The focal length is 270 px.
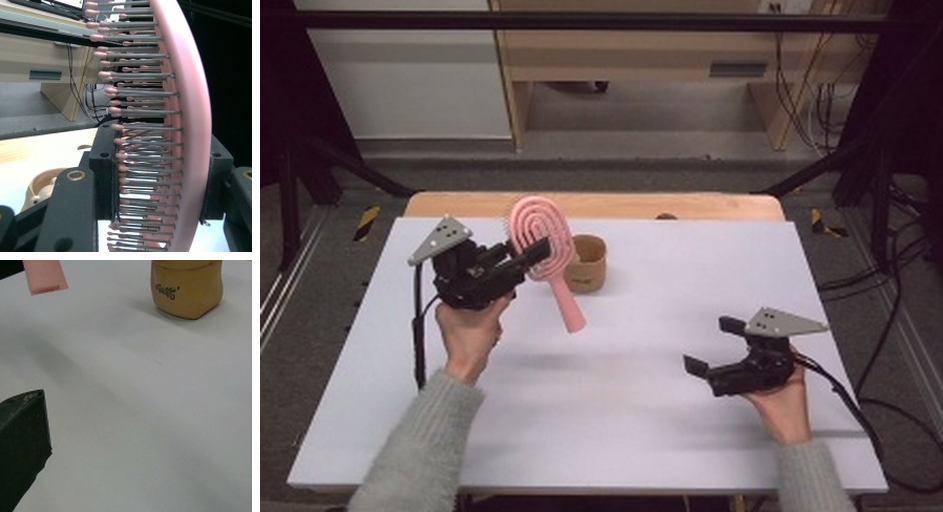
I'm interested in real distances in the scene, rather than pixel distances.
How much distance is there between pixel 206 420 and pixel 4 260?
2.221 ft

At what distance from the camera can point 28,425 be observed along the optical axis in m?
0.082

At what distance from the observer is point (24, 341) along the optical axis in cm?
34.7

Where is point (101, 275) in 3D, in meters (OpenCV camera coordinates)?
(-0.040, -0.187, 0.462)

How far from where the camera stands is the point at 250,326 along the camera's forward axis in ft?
0.873

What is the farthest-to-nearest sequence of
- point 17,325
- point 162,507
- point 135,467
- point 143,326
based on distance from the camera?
1. point 17,325
2. point 143,326
3. point 135,467
4. point 162,507

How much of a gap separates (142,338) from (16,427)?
231 mm

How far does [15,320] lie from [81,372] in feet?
0.602

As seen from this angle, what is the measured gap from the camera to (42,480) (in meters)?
0.193

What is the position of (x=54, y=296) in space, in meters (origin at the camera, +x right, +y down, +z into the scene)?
(-0.110, -0.139, 0.433)

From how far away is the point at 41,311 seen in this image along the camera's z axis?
0.401 m

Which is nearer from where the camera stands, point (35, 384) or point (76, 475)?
point (76, 475)

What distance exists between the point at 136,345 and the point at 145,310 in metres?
0.074

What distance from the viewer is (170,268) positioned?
26.9 cm

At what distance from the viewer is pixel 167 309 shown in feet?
1.000

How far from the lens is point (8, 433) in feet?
0.240

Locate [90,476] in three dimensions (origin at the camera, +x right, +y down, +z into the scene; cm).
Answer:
(-2.3, 6.1, 18.6)

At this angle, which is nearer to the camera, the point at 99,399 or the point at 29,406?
the point at 29,406

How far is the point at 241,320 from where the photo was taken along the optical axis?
0.278m

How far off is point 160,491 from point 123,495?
0.077 ft

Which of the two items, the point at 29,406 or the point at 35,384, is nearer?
the point at 29,406

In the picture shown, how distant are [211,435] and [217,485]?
0.120 ft

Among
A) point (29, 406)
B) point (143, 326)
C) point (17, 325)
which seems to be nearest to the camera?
point (29, 406)
